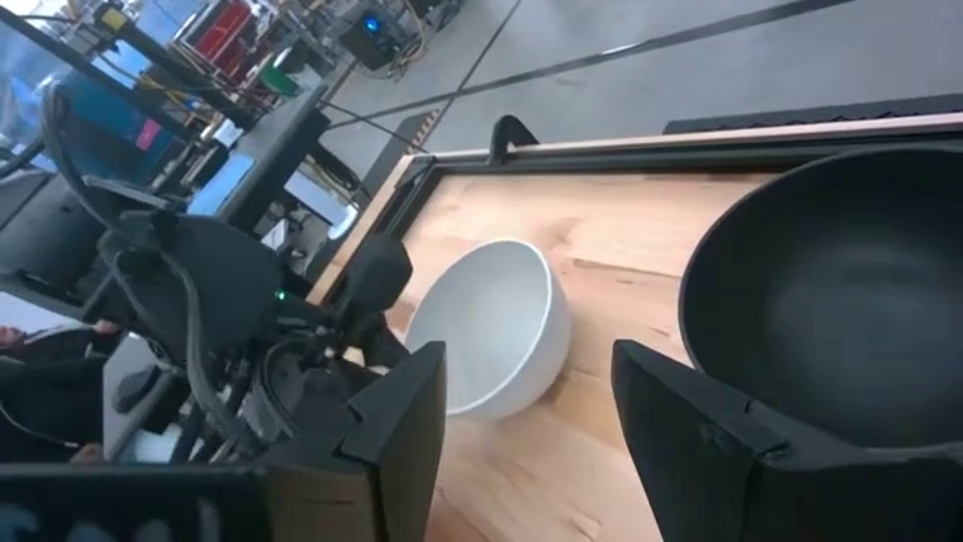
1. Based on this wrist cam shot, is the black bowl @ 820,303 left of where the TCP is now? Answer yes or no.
No
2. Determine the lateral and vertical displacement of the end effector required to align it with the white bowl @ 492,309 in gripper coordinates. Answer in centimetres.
Left 0.4 centimetres; down 12.8 centimetres
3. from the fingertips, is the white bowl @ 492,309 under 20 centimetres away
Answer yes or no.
No
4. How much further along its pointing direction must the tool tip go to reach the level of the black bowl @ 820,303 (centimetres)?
14.5 centimetres
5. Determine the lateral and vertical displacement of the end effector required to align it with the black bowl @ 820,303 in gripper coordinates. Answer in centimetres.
Right 17.2 centimetres; down 5.2 centimetres
